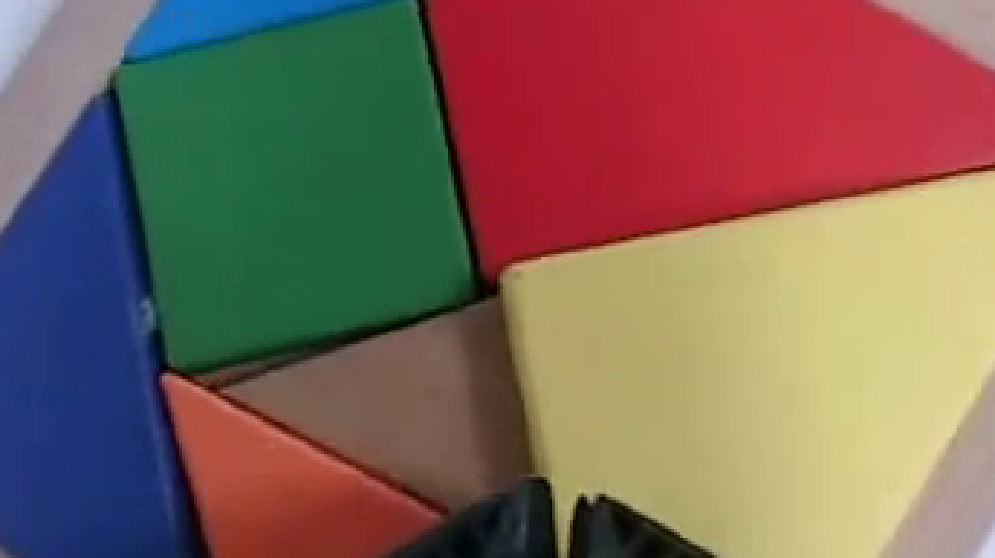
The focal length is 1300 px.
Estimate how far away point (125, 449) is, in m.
0.150
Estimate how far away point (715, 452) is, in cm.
14.4
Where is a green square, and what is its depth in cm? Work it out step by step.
Pixel: (284, 174)
Edges: (260, 31), (326, 342)
Span in the image = sqrt((326 - 260)^2 + (342 - 31)^2) = 318 px
Physical span: about 3.7 cm
Depth = focal length * physical span / span in the image = 1300 * 3.7 / 318 = 15.1 cm
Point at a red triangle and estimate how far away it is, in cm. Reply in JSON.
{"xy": [646, 47], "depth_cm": 15.0}
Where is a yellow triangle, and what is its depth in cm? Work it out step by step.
Pixel: (791, 380)
Edges: (806, 206), (876, 557)
Span in the image = sqrt((876 - 806)^2 + (557 - 206)^2) = 358 px
Physical span: about 4.0 cm
Depth = focal length * physical span / span in the image = 1300 * 4.0 / 358 = 14.5 cm
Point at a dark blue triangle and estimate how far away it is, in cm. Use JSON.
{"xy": [24, 368], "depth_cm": 15.1}
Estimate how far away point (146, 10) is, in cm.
15.3
